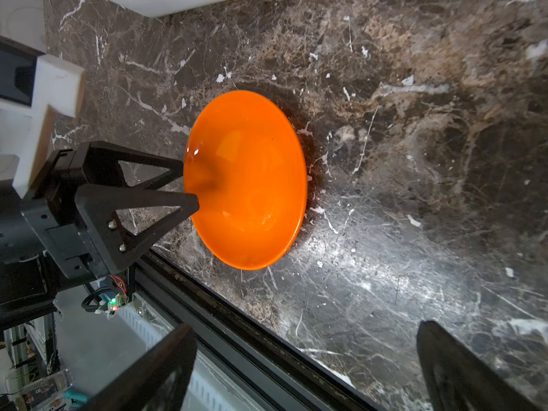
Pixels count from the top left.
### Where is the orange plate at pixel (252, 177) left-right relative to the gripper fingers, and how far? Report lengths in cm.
5.0 cm to the left.

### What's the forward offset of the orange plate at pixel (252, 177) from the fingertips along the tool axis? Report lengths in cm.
About 14.6 cm.

